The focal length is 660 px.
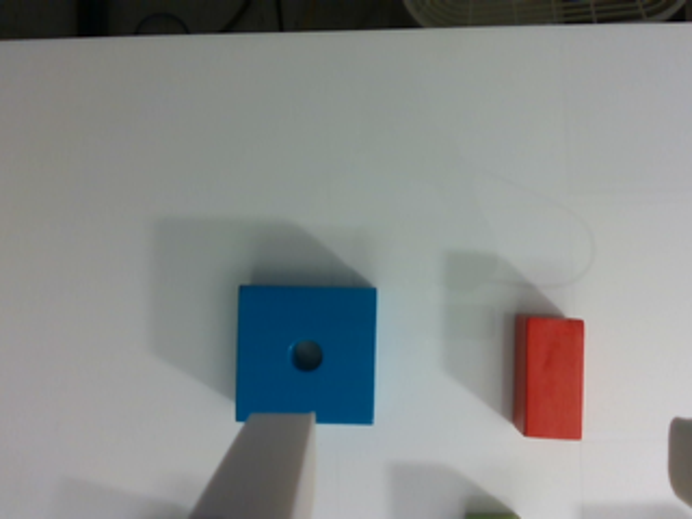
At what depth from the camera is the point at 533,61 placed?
360 mm

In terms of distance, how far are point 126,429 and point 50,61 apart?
0.20 metres

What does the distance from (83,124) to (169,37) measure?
6.7 centimetres

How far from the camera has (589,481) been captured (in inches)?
13.96

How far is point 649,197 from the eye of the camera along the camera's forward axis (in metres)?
0.36

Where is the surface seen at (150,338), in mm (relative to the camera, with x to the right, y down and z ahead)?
(-107, 43, 362)

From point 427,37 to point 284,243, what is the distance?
0.445 feet

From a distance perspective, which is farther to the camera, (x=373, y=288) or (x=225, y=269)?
(x=225, y=269)

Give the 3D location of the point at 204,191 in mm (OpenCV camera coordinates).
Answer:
(-79, -37, 363)

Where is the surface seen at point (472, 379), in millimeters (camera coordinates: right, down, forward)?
(67, 65, 357)

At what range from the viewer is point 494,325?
35.8 centimetres

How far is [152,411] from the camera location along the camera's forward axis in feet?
1.18

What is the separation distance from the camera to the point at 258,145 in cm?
36.3

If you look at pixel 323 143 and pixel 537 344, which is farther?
pixel 323 143

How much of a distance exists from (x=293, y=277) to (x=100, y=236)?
107 mm

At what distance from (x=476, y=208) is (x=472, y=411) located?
109 millimetres

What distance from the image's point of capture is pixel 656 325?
35.5 centimetres

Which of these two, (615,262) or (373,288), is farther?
(615,262)

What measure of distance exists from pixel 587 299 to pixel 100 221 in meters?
0.27

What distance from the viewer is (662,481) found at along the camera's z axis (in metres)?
0.35

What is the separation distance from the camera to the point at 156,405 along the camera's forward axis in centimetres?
36.1
